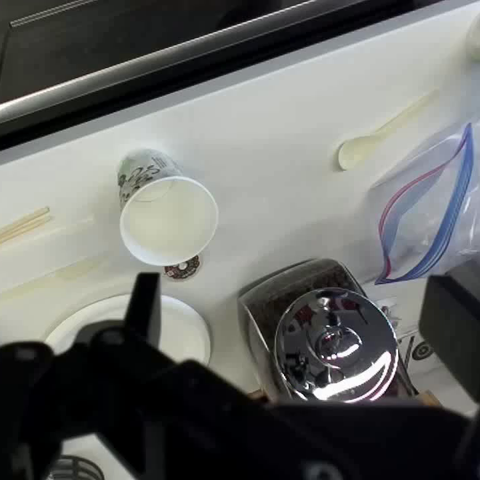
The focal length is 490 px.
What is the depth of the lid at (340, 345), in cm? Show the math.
Actual size ≈ 13.3 cm
Opposite edges: (275, 345), (397, 345)
Size in the image = 397 − 275 = 122 px
Depth = focal length × actual size / size in the image = 490 × 13.3 / 122 = 53.4 cm
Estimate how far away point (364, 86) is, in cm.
53.6
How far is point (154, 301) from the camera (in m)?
0.138
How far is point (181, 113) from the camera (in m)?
0.494
